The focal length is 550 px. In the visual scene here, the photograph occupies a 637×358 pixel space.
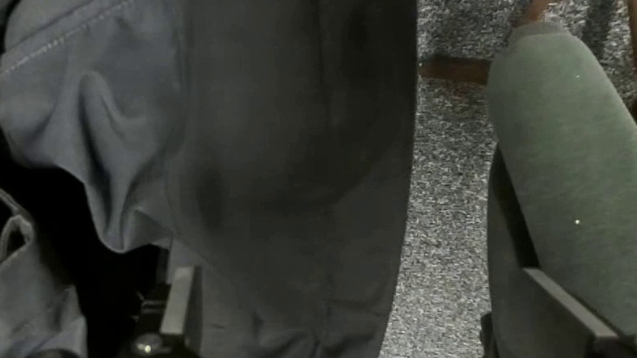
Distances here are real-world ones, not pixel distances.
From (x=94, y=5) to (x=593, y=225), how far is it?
28.1cm

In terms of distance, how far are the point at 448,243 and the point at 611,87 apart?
701 millimetres

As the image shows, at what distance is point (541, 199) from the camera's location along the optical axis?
0.374 meters

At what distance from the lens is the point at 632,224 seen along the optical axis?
1.054ft

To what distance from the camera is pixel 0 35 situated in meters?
0.209

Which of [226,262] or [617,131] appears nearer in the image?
[226,262]

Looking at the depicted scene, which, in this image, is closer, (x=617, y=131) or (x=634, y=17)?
(x=617, y=131)

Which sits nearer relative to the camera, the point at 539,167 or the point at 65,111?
the point at 65,111

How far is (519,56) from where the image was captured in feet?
1.669

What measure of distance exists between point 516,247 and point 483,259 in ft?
2.519

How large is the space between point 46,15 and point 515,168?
0.330 metres

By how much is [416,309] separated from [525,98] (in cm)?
86.2

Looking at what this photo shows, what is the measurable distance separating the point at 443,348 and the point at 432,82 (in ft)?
2.142

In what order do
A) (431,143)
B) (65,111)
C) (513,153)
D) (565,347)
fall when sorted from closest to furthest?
(565,347) < (65,111) < (513,153) < (431,143)

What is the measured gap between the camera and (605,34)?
0.858 metres

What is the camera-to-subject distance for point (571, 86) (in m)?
0.450

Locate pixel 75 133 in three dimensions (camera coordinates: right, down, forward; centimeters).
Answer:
(-9.2, -1.8, 20.2)

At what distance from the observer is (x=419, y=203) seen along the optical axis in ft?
3.557

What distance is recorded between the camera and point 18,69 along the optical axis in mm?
200

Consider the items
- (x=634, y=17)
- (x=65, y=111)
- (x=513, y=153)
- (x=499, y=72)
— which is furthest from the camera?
(x=634, y=17)

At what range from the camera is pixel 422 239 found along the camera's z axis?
3.717 ft

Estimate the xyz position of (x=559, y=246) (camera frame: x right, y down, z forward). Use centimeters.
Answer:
(13.5, 3.9, 33.5)

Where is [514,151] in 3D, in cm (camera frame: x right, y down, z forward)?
(14.1, -1.9, 43.2)
